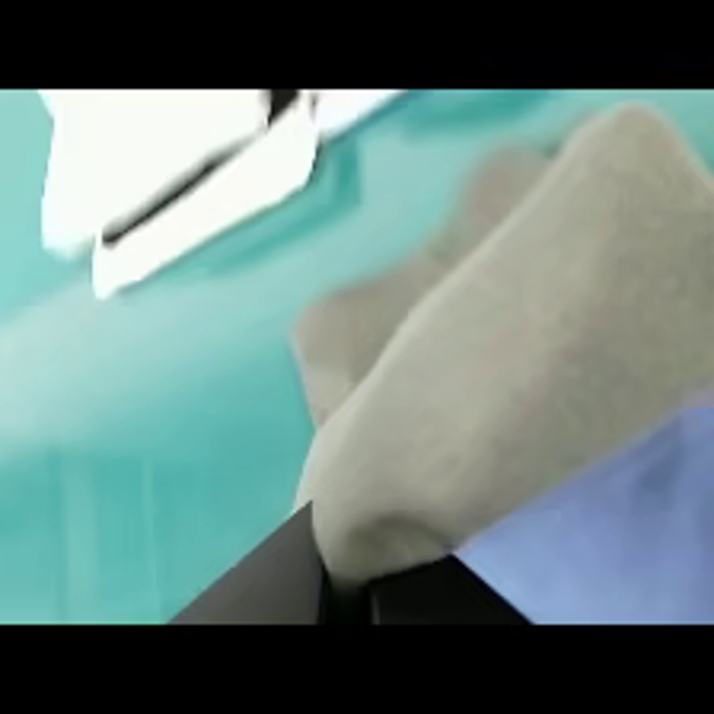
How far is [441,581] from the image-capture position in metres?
0.12

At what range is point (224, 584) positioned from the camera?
0.12 meters

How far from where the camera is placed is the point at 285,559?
0.415 ft

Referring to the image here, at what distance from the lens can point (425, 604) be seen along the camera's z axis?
109 mm

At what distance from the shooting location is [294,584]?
0.12 metres

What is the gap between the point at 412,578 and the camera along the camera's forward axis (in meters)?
0.12

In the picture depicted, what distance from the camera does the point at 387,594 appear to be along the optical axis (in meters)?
0.12
